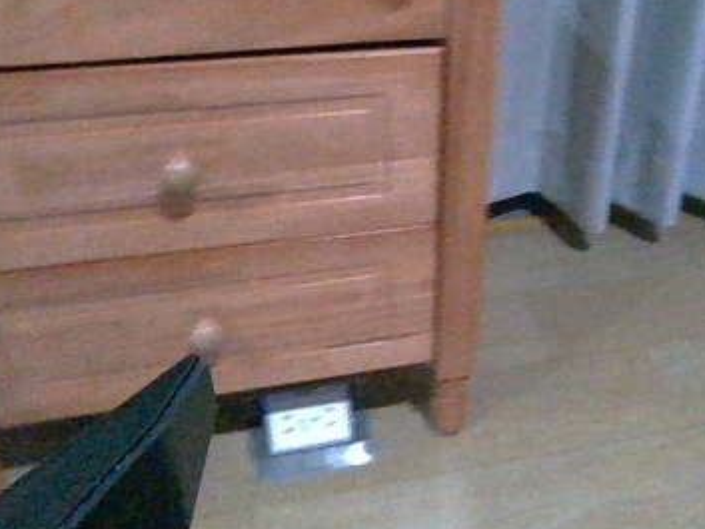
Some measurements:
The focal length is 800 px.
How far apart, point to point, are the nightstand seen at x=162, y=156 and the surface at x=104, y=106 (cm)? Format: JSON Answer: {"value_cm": 4.7}
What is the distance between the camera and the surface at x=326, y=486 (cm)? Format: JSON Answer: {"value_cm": 73.0}
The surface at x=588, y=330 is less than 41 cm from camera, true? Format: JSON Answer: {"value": false}
